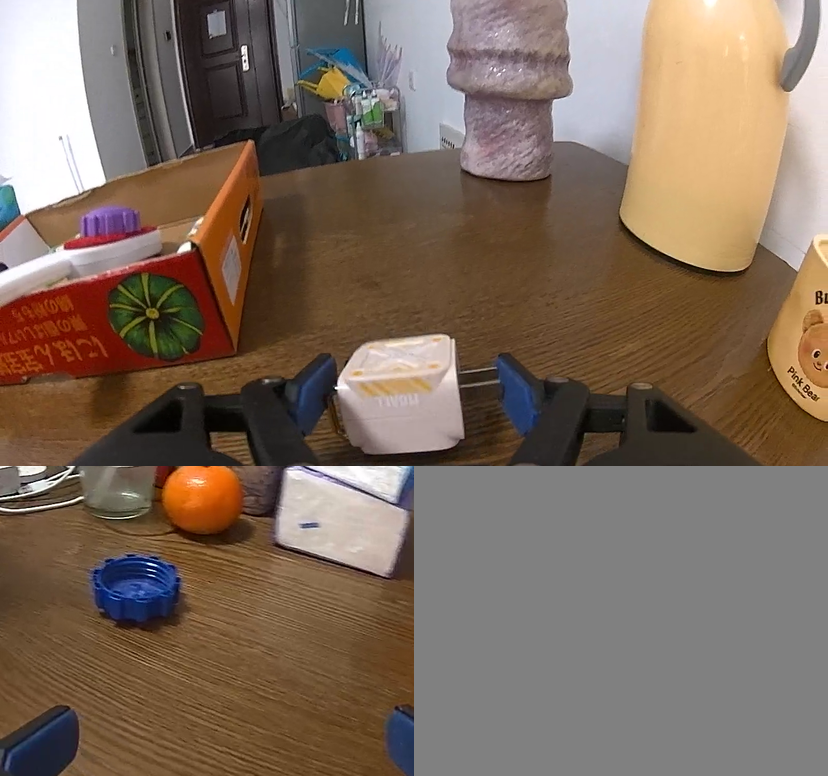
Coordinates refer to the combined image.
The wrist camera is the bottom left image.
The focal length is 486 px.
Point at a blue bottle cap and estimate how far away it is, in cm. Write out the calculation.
Position in the image: (137, 598)
Edges: (92, 590), (179, 590)
Span in pixels = 179 − 92 = 87 px
Real span ≈ 5.2 cm
Distance from the camera = focal length × real span / span in pixels = 486 × 5.2 / 87 = 29.0 cm
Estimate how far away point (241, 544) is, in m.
0.388
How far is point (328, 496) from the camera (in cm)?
35.3
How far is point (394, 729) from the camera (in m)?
0.130
